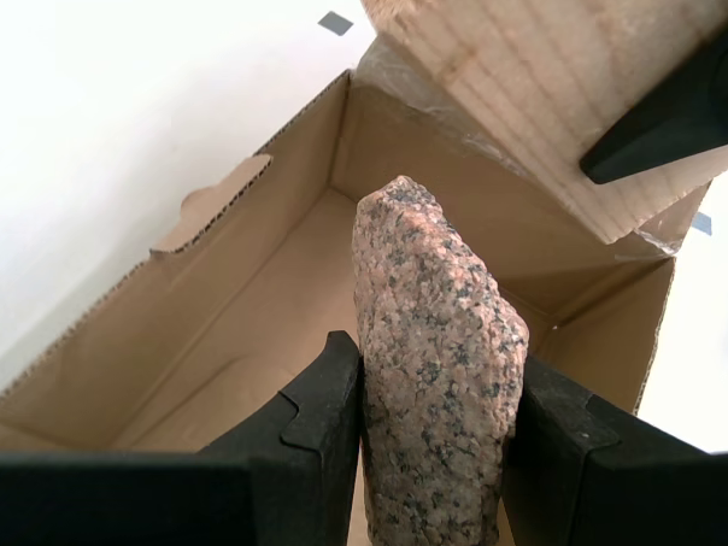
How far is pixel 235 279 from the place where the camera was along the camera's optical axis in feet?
0.843

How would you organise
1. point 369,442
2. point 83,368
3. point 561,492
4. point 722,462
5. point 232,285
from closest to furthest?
point 722,462, point 561,492, point 369,442, point 83,368, point 232,285

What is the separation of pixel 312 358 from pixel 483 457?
208 millimetres

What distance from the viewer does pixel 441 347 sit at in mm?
75

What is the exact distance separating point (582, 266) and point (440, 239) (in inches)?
8.17

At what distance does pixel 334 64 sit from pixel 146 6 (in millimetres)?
161

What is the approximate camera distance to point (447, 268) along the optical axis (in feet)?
0.252

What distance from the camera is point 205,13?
1.317ft

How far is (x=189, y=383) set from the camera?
0.832ft

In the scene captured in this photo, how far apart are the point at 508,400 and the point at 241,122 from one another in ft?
1.095

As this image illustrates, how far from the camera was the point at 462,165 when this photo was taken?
0.243 metres

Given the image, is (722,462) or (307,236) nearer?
(722,462)

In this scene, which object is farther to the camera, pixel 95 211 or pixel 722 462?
pixel 95 211

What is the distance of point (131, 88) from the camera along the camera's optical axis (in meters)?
0.355

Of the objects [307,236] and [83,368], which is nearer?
[83,368]

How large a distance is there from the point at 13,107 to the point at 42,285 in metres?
0.142

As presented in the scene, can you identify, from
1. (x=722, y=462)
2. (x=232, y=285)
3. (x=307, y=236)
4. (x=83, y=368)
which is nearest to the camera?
(x=722, y=462)

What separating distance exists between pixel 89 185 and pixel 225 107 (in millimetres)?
111

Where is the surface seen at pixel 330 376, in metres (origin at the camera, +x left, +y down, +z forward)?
(0.006, 0.018, 0.081)

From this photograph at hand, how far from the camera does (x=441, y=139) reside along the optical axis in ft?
0.773

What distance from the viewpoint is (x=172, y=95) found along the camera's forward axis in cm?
35.8

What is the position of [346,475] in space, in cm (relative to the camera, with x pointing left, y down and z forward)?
(0.3, 3.4, 7.9)

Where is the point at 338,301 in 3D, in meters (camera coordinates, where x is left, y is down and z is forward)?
(0.016, 0.018, 0.291)
